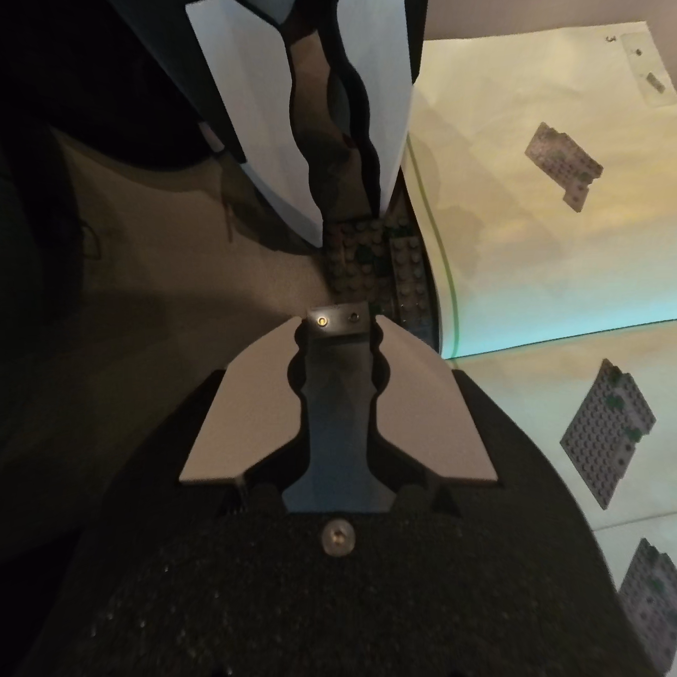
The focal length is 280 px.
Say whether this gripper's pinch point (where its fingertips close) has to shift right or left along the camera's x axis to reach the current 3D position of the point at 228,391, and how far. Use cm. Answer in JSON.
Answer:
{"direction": "left", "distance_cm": 3.3}

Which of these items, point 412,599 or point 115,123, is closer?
point 412,599

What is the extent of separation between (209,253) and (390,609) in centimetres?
16.3

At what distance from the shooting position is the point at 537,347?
0.509ft

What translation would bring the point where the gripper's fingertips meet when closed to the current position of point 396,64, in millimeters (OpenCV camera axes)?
(22, -96, -35)

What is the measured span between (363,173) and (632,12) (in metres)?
0.219

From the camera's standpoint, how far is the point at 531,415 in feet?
0.498

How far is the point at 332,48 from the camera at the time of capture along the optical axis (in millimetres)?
104

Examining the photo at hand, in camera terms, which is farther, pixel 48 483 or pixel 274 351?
pixel 48 483

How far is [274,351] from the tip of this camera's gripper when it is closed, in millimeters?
49

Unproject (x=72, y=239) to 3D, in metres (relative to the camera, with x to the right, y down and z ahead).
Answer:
(-0.143, -0.053, 0.153)

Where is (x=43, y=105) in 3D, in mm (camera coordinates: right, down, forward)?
(-154, -121, 148)

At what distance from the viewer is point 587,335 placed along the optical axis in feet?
0.514

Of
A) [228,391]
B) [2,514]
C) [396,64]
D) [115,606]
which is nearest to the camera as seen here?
[115,606]

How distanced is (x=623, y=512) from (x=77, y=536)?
0.273 meters

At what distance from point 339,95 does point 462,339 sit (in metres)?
0.137

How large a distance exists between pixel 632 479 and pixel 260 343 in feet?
0.671

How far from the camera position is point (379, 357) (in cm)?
10.3

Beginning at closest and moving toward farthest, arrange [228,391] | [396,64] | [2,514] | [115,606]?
[115,606], [228,391], [396,64], [2,514]

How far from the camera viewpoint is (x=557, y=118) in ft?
0.551

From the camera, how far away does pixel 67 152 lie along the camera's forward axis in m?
0.157

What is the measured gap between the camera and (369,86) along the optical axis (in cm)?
11.0

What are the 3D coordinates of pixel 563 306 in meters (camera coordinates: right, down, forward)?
(0.115, -0.016, 0.146)

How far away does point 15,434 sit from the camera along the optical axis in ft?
0.467

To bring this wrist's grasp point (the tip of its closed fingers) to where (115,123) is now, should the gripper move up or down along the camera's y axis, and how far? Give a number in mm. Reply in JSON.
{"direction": "up", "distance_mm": 102}

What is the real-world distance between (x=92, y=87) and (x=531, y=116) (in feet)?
0.788

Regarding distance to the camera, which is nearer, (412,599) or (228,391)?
(412,599)
